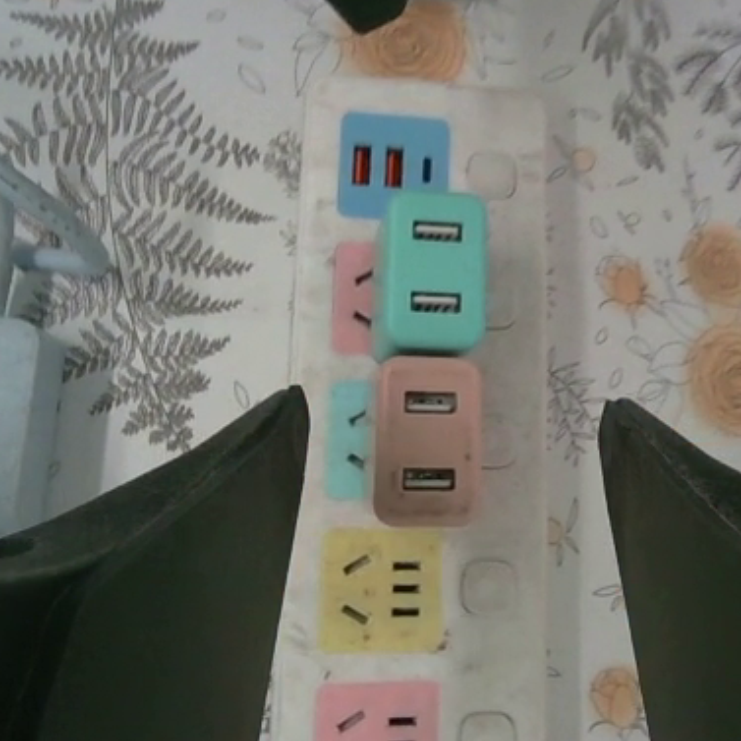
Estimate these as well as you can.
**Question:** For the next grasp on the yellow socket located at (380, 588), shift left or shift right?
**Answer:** left

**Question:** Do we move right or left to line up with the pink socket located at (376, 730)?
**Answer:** left

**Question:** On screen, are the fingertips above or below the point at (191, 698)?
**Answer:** above

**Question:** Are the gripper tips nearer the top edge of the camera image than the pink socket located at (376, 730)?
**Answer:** yes

